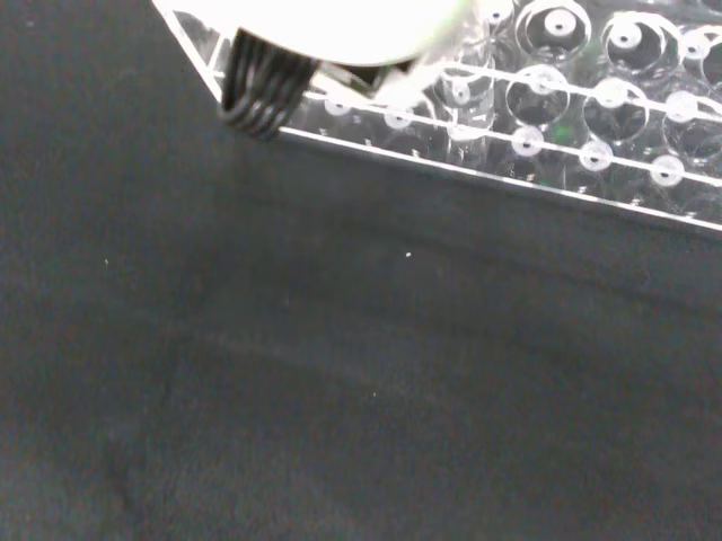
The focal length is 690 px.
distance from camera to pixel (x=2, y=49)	29 cm
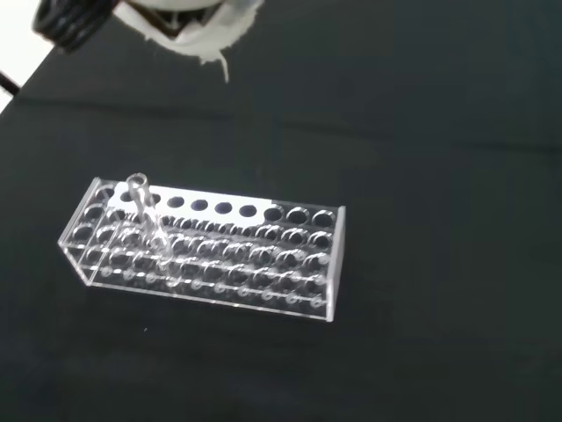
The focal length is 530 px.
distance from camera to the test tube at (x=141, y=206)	44 cm
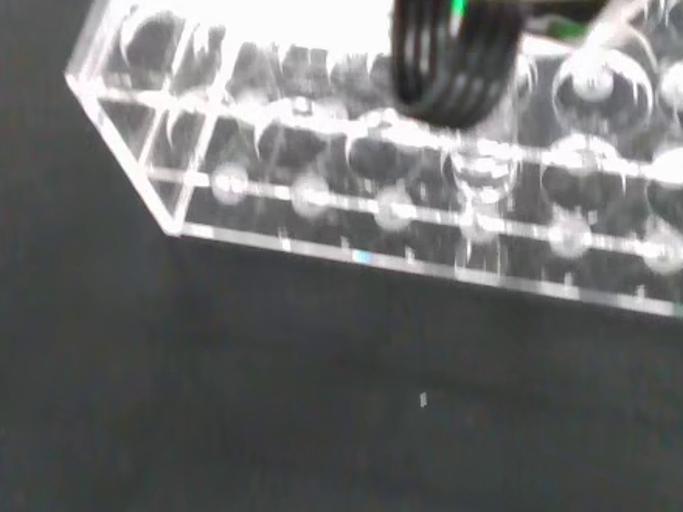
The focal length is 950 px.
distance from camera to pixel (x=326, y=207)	27 cm
